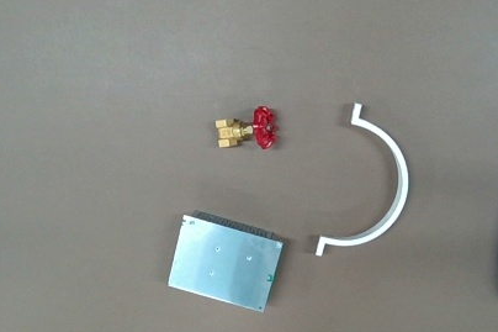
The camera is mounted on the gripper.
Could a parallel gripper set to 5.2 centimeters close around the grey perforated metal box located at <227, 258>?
No.
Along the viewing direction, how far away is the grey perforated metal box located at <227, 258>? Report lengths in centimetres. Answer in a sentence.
The grey perforated metal box located at <227, 258> sits 60.8 centimeters from the camera.
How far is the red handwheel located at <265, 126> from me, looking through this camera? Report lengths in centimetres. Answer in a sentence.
From the look of it, the red handwheel located at <265, 126> is 57.2 centimeters from the camera.
